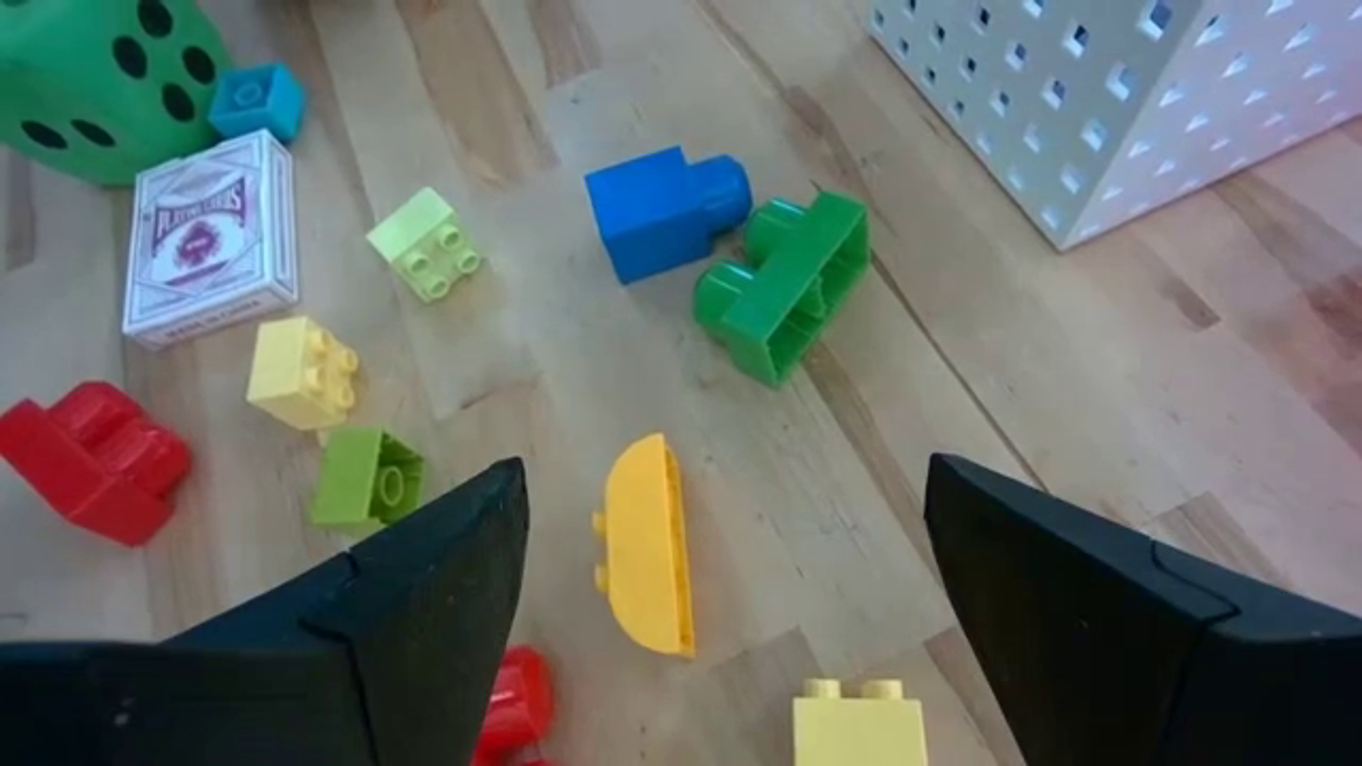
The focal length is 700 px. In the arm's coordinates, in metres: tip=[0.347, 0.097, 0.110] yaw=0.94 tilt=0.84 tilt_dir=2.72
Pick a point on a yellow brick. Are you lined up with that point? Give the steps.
Yellow brick: at (643, 543)
Going straight down, the gripper lands at: (801, 604)
Error right in the image ≈ -0.041 m
Error up in the image ≈ 0.014 m
Image right, in the arm's axes = (cos(yaw), sin(yaw)) = (cos(0.94), sin(0.94)) = (0.590, 0.808)
Image up, in the arm's axes = (-sin(yaw), cos(yaw)) = (-0.808, 0.590)
Move = error right * image right + error up * image up = -0.041 * (0.590, 0.808) + 0.014 * (-0.808, 0.590) = (-0.036, -0.025) m
New position = tip + move = (0.347, 0.097) + (-0.036, -0.025) = (0.311, 0.072) m
Length of the move = sqrt((-0.036)^2 + (-0.025)^2) = 0.044 m
Lined up (within 0.02 m)? 0.044 >= 0.02, so no
